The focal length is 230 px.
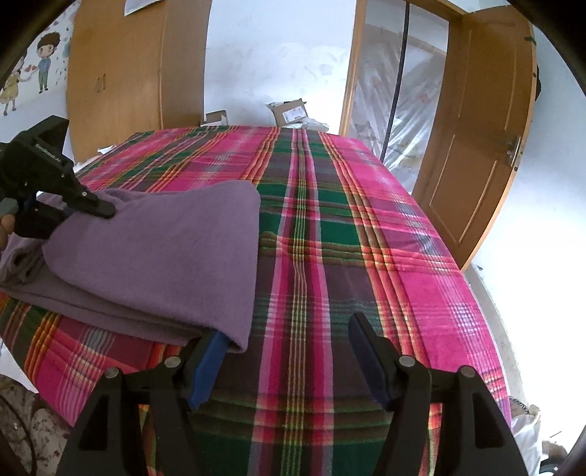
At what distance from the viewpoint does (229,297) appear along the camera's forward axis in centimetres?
11.5

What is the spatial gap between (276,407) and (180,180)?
0.302 meters

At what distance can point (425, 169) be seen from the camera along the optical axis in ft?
5.287

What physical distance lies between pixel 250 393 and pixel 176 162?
385 millimetres

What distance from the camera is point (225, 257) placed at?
13.4 cm

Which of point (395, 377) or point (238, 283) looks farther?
point (238, 283)

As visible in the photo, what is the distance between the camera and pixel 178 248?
0.134m

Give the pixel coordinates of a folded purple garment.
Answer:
(165, 256)

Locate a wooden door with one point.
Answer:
[483,147]

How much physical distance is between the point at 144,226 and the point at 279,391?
0.154 m

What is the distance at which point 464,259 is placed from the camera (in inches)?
41.60

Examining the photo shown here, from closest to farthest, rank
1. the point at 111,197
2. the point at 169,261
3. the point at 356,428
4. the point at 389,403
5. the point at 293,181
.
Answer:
the point at 389,403
the point at 356,428
the point at 169,261
the point at 111,197
the point at 293,181

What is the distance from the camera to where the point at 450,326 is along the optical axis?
13.9 centimetres

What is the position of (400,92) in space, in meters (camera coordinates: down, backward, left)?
(-1.355, -1.311, -0.903)

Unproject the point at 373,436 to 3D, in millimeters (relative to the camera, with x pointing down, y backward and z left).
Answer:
(94, -84, -44)

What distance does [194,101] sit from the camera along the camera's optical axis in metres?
1.101

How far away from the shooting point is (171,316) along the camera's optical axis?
0.102 meters

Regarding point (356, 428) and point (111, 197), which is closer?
point (356, 428)

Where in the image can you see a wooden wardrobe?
(136, 70)

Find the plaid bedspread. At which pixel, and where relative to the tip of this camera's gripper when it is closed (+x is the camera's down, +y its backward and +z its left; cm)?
(330,256), offset (-3.7, -5.8, -3.3)

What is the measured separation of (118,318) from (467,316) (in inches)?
10.57
